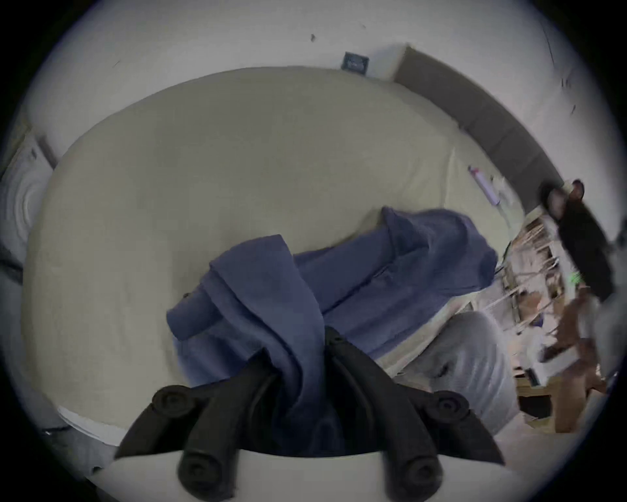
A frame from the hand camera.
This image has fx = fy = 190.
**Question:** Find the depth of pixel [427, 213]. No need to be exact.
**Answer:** 27 cm

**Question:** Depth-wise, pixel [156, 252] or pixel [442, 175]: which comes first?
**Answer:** pixel [156, 252]

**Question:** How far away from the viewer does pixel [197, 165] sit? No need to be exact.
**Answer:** 22 cm

